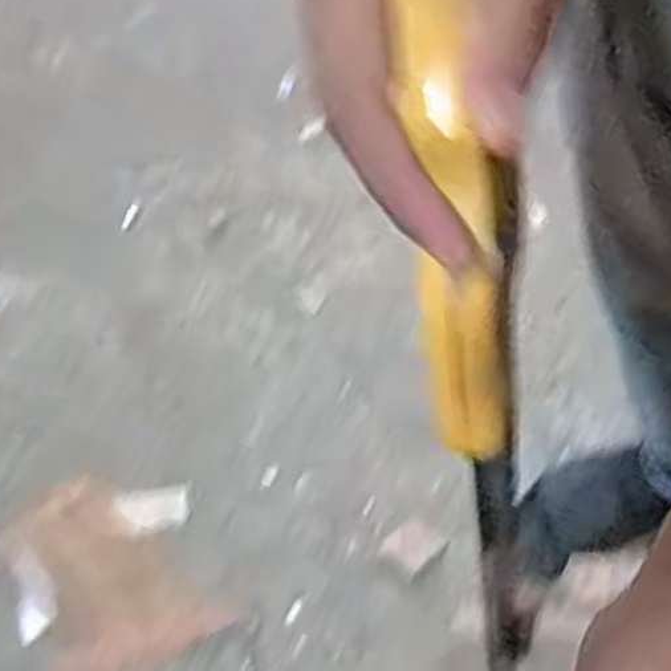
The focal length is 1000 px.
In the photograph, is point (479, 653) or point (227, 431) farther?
point (227, 431)

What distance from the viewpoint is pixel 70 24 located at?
1.75 m

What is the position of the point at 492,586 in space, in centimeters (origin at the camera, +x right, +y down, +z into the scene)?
(18.0, 28.6, 111.5)

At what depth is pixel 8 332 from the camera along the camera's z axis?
1.42 m

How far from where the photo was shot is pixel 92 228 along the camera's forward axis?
1.49 meters

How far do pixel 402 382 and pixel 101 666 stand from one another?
0.47 metres

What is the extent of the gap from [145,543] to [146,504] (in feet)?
0.16

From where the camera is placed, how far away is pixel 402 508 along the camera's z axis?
3.894ft

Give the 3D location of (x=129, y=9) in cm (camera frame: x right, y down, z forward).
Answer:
(-32.1, -52.7, 175.0)

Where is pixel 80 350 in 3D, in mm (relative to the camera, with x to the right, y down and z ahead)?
(-321, 23, 1387)

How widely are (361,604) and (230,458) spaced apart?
249 mm

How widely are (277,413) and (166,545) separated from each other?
20.5 cm

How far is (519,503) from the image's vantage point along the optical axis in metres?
1.16

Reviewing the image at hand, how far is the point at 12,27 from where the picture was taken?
1.76 meters

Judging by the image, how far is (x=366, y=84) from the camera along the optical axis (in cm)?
24.4

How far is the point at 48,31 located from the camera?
1.75 meters

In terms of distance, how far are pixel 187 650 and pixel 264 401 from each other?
1.034ft

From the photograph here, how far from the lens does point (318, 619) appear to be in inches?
44.47

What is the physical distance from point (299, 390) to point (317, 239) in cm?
23.7
